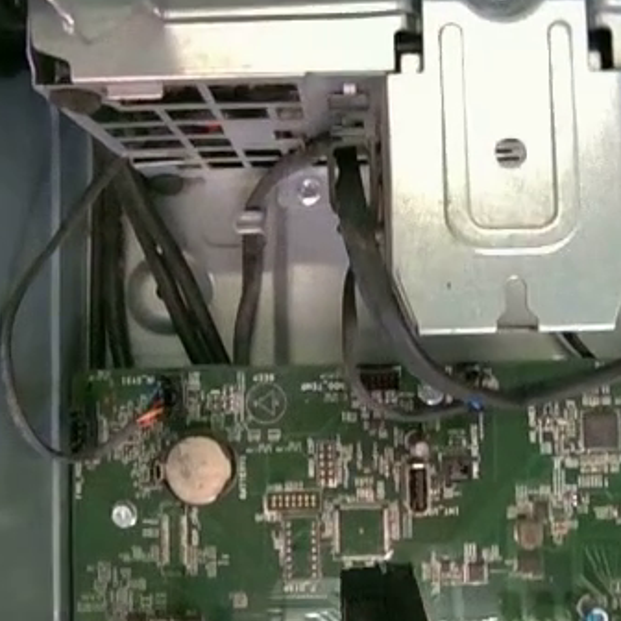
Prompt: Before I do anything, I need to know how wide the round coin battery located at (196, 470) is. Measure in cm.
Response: 2.0 cm

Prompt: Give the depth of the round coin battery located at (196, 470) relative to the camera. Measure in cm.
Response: 21.8 cm

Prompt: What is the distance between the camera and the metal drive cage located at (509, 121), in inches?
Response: 5.8 in

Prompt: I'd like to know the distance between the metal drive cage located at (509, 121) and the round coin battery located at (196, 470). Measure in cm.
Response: 13.6 cm

